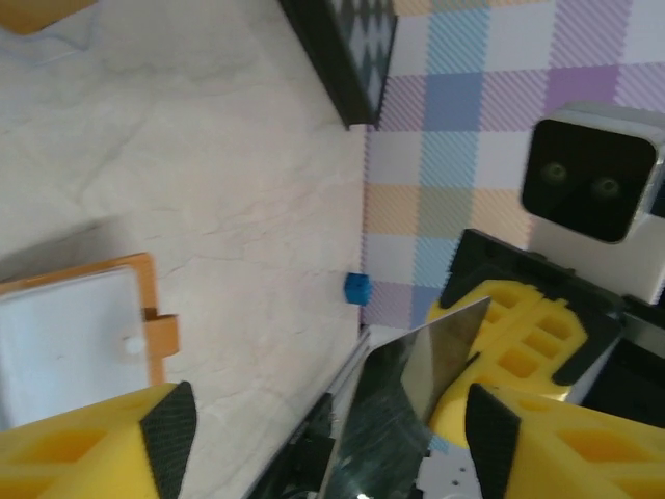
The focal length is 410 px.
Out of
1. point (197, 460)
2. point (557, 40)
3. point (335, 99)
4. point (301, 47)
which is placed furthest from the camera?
point (557, 40)

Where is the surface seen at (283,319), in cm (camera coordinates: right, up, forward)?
(-4.6, -7.2, 43.0)

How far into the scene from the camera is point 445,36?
0.626 meters

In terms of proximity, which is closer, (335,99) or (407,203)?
(335,99)

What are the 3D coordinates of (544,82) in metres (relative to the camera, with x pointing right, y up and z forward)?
(0.319, 0.245, 0.590)

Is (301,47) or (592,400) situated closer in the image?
(592,400)

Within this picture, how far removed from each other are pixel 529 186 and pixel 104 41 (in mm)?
216

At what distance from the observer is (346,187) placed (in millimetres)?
573

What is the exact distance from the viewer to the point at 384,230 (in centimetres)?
72.6

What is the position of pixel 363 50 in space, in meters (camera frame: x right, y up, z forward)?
(0.041, 0.225, 0.455)

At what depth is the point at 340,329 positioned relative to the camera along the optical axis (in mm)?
614

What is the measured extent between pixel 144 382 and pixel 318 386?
1.216ft

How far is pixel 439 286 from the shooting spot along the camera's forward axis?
2.333 ft

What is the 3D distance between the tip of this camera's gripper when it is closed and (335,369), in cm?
53.4

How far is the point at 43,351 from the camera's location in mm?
176

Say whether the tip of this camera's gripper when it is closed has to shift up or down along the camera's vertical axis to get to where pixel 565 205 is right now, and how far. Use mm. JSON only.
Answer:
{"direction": "up", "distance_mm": 53}

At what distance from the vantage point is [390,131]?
2.253 feet

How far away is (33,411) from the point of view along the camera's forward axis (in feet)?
0.584

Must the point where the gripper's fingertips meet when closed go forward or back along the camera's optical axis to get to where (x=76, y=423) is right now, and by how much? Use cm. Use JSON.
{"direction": "back", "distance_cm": 2.3}

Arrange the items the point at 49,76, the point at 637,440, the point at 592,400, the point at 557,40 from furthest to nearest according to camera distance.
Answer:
the point at 557,40 → the point at 49,76 → the point at 592,400 → the point at 637,440

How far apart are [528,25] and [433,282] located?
1.362 feet

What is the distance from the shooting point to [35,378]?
17.6 centimetres

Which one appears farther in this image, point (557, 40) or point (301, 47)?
point (557, 40)

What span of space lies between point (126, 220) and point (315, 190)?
26.7 centimetres

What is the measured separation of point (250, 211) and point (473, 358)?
0.259 meters

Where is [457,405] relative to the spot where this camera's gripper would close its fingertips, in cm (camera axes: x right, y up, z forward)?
(3.7, -0.9, 2.4)

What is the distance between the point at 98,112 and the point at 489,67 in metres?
0.583
